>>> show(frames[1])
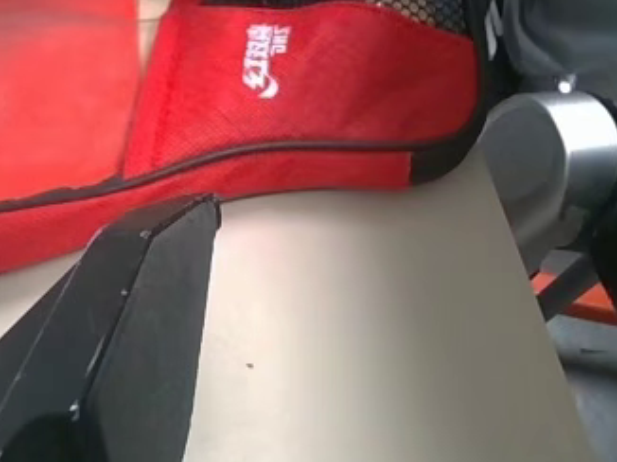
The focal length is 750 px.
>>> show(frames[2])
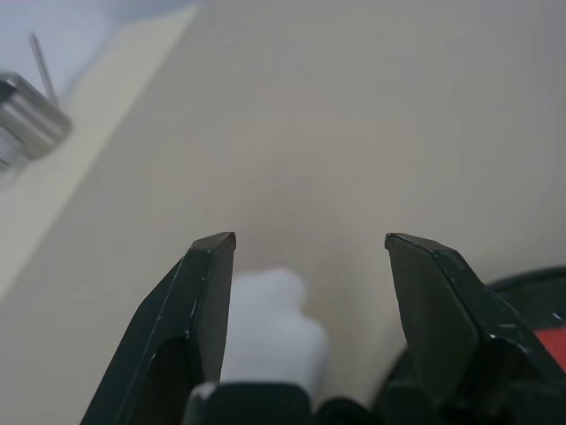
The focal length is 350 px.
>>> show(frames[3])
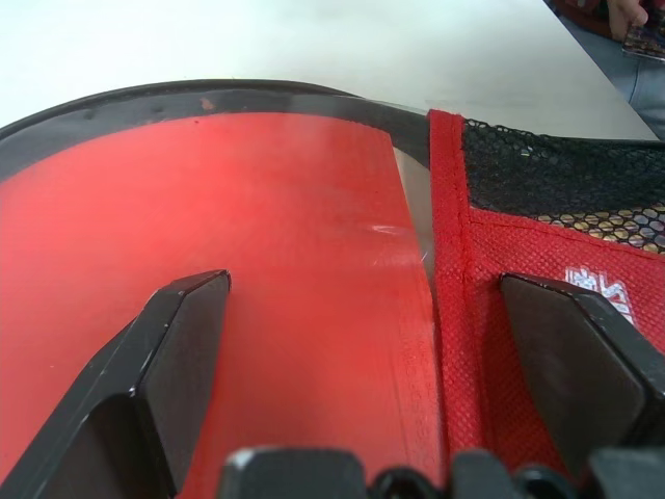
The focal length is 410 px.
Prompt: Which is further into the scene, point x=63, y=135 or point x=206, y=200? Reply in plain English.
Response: point x=63, y=135

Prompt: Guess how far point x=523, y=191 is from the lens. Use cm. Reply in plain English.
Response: It's roughly 12.3 centimeters from the lens.

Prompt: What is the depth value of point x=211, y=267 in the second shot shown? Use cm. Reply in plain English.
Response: It's roughly 7.3 centimeters from the lens.

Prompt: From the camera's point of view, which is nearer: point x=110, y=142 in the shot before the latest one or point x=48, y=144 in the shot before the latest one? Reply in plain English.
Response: Point x=110, y=142 in the shot before the latest one, by the look of it.

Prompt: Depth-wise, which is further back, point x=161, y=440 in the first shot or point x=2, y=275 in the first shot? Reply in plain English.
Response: Point x=2, y=275 in the first shot is the more distant one.

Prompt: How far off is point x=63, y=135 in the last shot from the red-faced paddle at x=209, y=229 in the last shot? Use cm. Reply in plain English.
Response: ~8.1 centimeters

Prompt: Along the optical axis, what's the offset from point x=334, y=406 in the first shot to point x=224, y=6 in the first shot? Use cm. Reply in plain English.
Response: The gap is 4.2 centimeters.

